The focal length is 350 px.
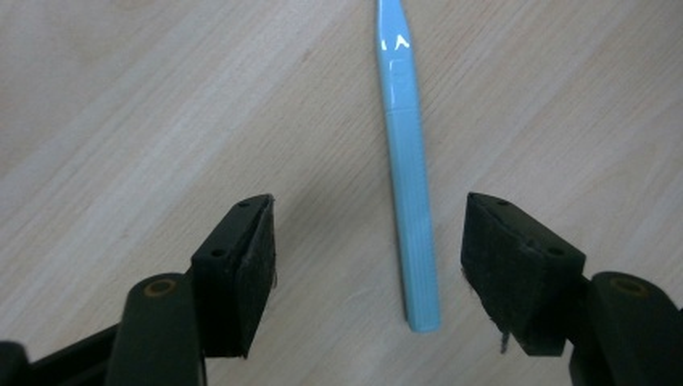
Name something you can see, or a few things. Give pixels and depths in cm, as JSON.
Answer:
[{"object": "handle", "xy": [411, 217], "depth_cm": 13.3}]

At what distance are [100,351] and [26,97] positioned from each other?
10.8cm

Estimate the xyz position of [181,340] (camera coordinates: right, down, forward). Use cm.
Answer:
(-2.4, 2.2, 5.3)

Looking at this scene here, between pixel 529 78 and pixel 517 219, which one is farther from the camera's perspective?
pixel 529 78

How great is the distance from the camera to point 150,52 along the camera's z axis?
123 millimetres

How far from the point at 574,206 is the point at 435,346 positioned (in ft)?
0.274

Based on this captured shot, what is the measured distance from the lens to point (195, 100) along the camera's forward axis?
12.6cm

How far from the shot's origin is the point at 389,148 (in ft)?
0.440

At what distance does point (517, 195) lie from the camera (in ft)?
0.471

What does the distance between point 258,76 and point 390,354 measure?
12.3 centimetres

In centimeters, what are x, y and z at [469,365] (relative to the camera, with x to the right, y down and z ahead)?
(5.5, 7.5, 15.0)

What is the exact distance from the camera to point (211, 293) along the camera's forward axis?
2.65 inches

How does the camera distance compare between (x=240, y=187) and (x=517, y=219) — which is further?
(x=240, y=187)

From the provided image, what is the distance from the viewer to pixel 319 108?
13.1 cm

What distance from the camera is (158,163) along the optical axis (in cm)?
12.7

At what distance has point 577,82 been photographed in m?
0.141

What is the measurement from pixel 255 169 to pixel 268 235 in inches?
1.74

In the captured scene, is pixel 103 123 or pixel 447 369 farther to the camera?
pixel 447 369
